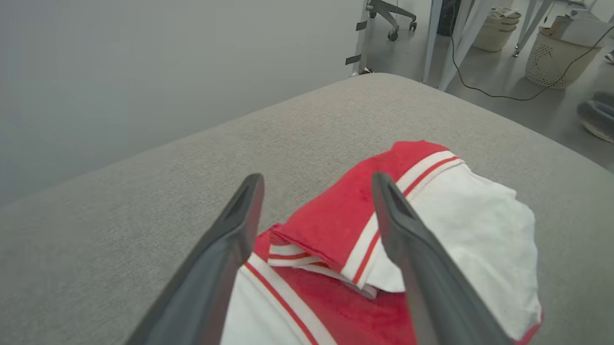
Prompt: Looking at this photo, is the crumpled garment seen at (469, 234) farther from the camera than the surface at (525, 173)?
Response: No.

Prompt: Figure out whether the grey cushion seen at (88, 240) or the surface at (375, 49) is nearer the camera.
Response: It looks like the grey cushion seen at (88, 240) is nearer.

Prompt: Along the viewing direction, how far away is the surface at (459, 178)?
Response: The camera is 0.208 m from the surface at (459, 178).

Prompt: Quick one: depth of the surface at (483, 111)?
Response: 0.460 m from the camera.

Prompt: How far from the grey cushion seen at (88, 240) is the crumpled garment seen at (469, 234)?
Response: Just about 0.301 m.

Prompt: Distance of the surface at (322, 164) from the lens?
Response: 0.315 m, roughly.

